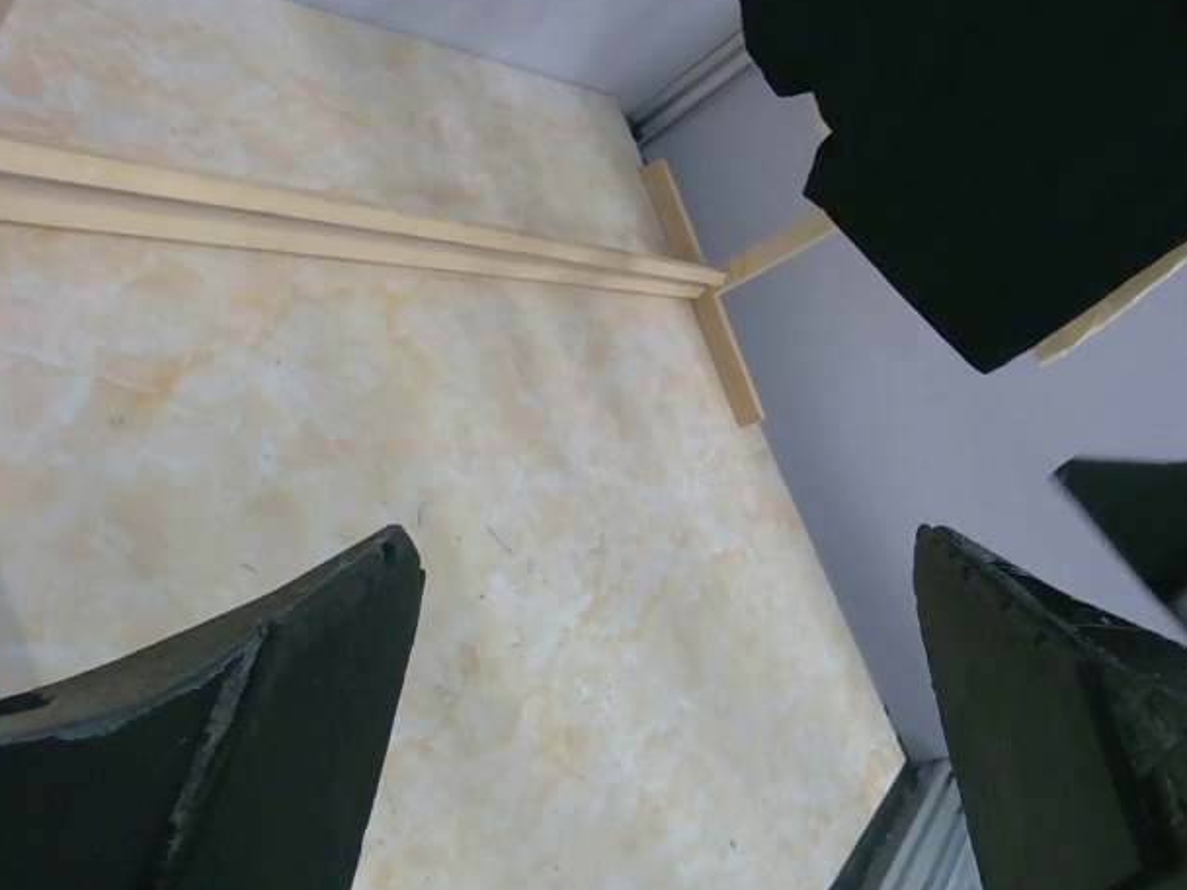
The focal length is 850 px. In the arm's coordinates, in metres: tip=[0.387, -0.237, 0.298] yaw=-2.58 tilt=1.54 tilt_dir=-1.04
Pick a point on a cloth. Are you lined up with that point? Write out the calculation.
Cloth: at (1057, 112)
Going straight down, the gripper lands at: (110, 820)
Gap right in the image ~ 0.219 m
Gap up in the image ~ 0.325 m
Image right, in the arm's axes = (cos(yaw), sin(yaw)) = (cos(-2.58), sin(-2.58)) = (-0.846, -0.533)
Image up, in the arm's axes = (-sin(yaw), cos(yaw)) = (0.533, -0.846)
Move = gap right * image right + gap up * image up = 0.219 * (-0.846, -0.533) + 0.325 * (0.533, -0.846) = (-0.012, -0.392) m
Target = tip + move = (0.387, -0.237) + (-0.012, -0.392) = (0.375, -0.629) m
Distance to move = sqrt((-0.012)**2 + (-0.392)**2) = 0.392 m
Lined up (within 0.02 m)? 0.392 >= 0.02, so no
